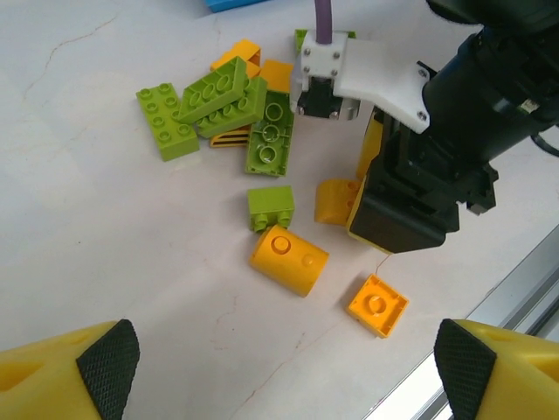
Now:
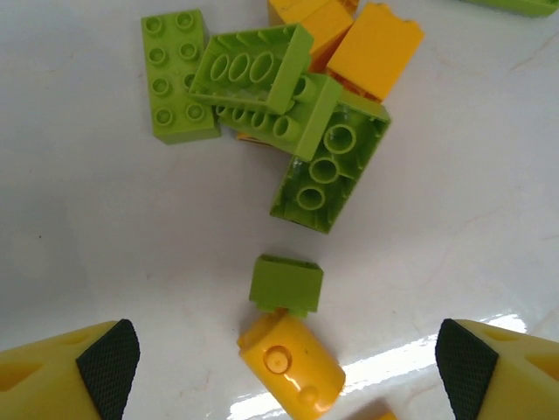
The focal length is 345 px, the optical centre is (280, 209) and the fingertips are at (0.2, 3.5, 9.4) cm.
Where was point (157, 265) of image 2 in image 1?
[175, 235]
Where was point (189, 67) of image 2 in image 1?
[173, 109]
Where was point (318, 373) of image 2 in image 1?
[310, 246]
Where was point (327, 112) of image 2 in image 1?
[263, 94]
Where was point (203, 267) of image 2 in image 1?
[209, 227]
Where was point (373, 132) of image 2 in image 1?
[290, 102]
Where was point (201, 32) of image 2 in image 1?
[175, 93]
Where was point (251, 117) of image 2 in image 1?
[223, 110]
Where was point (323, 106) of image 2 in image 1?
[261, 89]
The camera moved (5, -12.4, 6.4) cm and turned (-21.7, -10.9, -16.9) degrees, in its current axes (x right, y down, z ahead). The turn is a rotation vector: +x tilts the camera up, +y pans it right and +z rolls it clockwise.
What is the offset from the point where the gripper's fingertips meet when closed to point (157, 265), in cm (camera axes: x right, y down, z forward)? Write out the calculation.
Same point in image 1: (175, 235)
Lens distortion: small
Corrected for the turn = (175, 235) rotated by (21.7, 10.9, 16.9) degrees = (256, 81)
Shift in y = 81 − 265 = -184 px
Pixels from centre = 81 − 209 = -128 px
Depth = (focal length × move down − pixels from centre × move ahead) ÷ shift = (345 × (-12.4) − (-128) × 6.4) ÷ (-184) = (-4278 − (-819.2)) ÷ (-184) = -3458.8 ÷ (-184) = 18.8 cm
Right of the camera = (x − centre x) × depth ÷ focal length = (157 − 280) × 18.8 ÷ 345 = -6.7 cm
Down from the camera = (y − centre y) × depth ÷ focal length = (265 − 209) × 18.8 ÷ 345 = 3.1 cm
Offset = (right, down, depth) − fingertips = (-6.7, 3.1, 18.8) − (0.2, 3.5, 9.4) = (-6.9, -0.4, 9.4) cm
Would the fingertips close on that exact spot? no
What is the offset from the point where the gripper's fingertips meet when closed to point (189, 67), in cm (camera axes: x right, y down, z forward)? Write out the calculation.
Same point in image 1: (173, 109)
Lens distortion: small
Corrected for the turn = (173, 109) rotated by (21.7, 10.9, 16.9) degrees = (287, -75)
Shift in y = -75 − 67 = -142 px
Pixels from centre = -75 − 209 = -284 px
Depth = (focal length × move down − pixels from centre × move ahead) ÷ shift = (345 × (-12.4) − (-284) × 6.4) ÷ (-142) = (-4278 − (-1817.6)) ÷ (-142) = -2460.4 ÷ (-142) = 17.3 cm
Right of the camera = (x − centre x) × depth ÷ focal length = (189 − 280) × 17.3 ÷ 345 = -4.6 cm
Down from the camera = (y − centre y) × depth ÷ focal length = (67 − 209) × 17.3 ÷ 345 = -7.1 cm
Offset = (right, down, depth) − fingertips = (-4.6, -7.1, 17.3) − (0.2, 3.5, 9.4) = (-4.8, -10.6, 7.9) cm
Would the fingertips close on that exact spot? no
